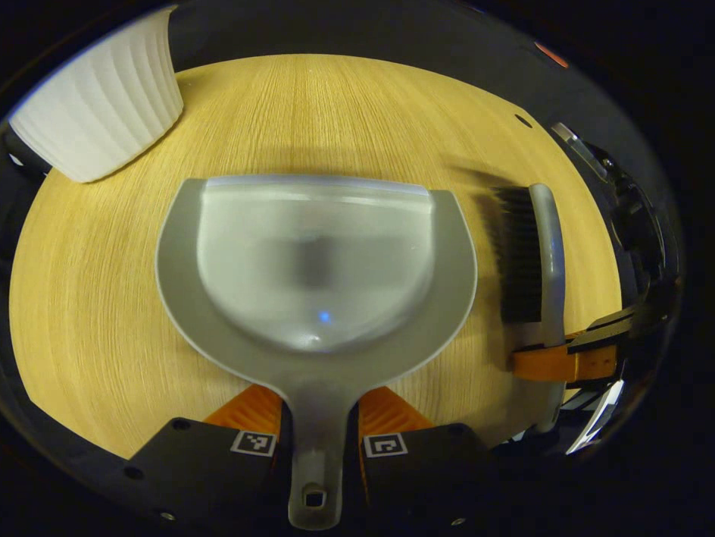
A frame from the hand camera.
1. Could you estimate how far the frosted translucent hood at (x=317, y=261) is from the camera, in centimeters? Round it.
15 centimeters
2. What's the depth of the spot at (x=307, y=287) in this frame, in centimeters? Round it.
15 centimeters
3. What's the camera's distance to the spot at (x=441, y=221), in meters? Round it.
0.17 meters
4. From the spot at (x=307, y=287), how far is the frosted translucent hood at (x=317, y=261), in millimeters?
20 millimeters
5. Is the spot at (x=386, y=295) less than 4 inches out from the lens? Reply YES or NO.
NO
